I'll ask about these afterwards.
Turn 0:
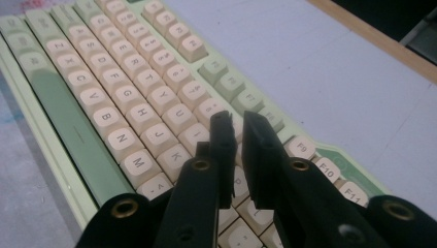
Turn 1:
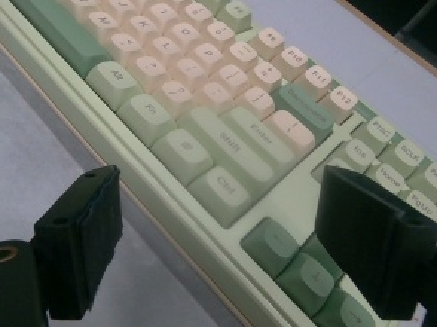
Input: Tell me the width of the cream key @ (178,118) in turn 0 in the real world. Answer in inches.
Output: roughly 0.7 inches
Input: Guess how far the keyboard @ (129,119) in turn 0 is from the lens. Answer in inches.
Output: Maybe 5.6 inches.
